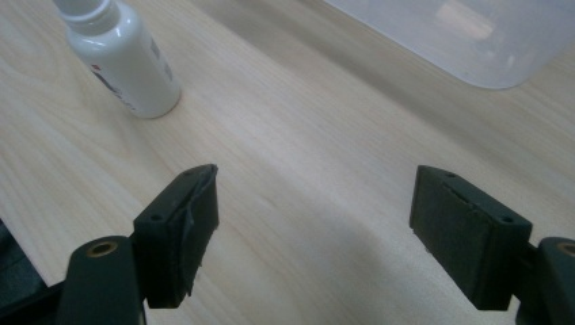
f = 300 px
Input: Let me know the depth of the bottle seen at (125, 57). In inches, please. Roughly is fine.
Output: 5 in
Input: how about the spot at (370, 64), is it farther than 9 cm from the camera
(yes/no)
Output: yes
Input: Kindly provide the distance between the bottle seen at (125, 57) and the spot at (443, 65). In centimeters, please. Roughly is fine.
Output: 16 cm
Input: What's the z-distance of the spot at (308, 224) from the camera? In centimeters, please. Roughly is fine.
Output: 14 cm
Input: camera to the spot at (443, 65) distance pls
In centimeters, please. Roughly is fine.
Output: 17 cm
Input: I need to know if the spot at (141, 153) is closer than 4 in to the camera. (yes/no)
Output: no
